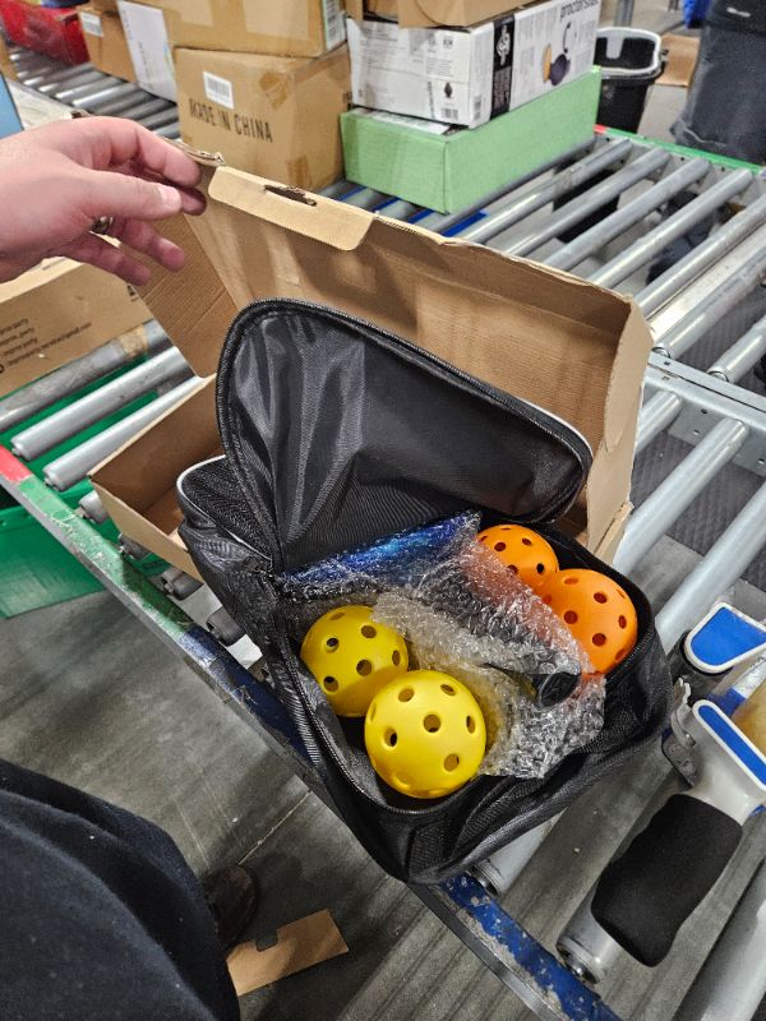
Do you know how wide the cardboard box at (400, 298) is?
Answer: About 32.8 cm
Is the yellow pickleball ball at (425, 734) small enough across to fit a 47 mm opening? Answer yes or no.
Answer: No
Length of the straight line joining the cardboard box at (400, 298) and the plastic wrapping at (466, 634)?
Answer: About 23.4 cm
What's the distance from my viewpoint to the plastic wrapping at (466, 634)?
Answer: About 54.4 cm
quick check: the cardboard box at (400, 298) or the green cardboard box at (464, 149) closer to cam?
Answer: The cardboard box
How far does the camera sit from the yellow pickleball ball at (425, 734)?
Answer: About 48.4 cm
